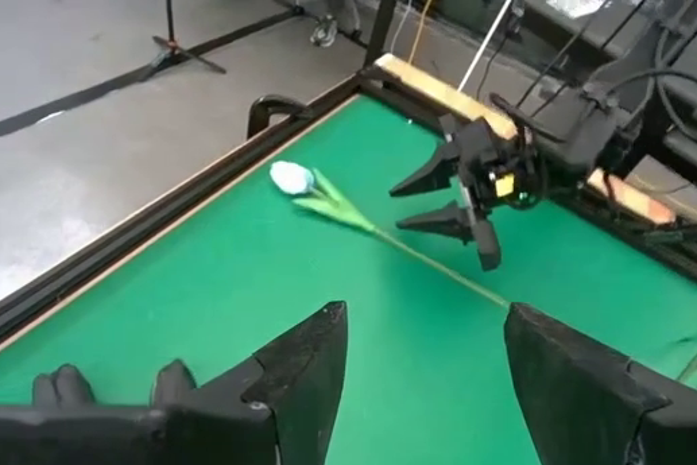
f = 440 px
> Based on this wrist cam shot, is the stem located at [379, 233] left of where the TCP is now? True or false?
True.
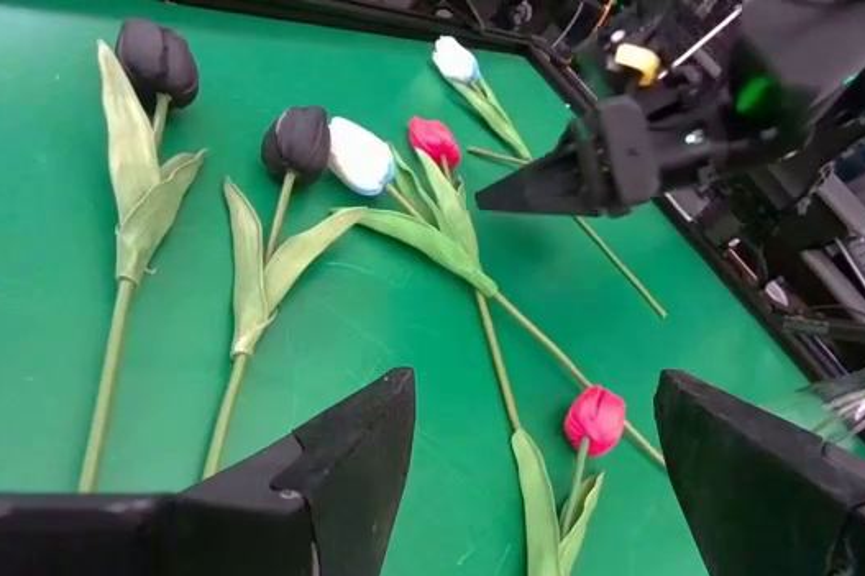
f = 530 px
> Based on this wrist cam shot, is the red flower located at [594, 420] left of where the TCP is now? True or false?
False.
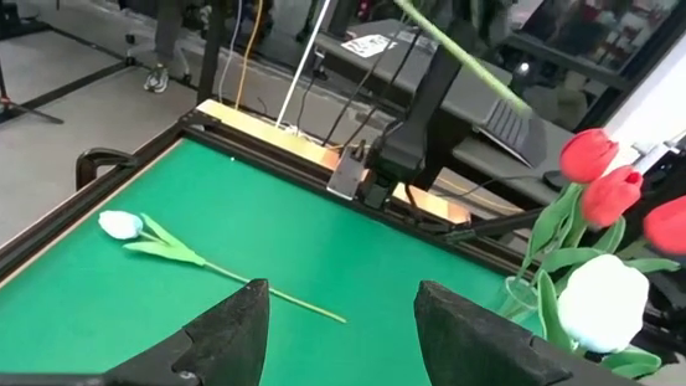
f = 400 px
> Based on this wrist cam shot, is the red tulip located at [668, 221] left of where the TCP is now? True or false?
False.
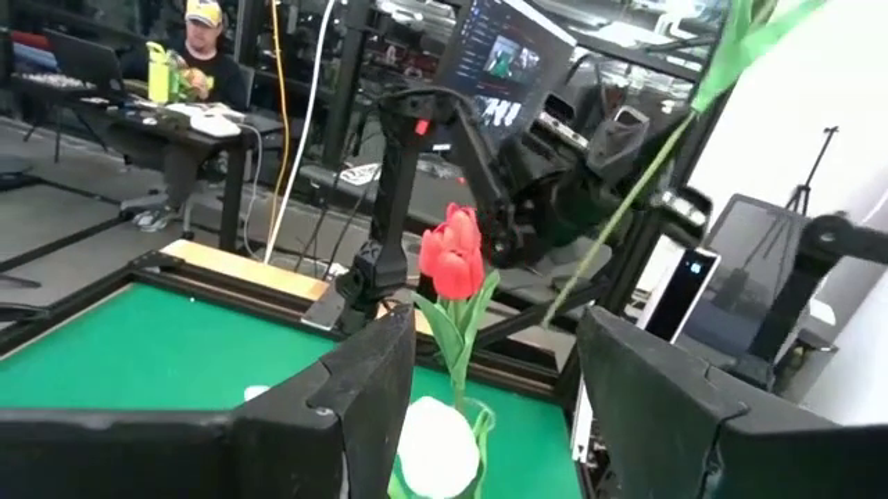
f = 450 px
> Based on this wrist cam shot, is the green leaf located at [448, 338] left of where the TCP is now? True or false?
True.
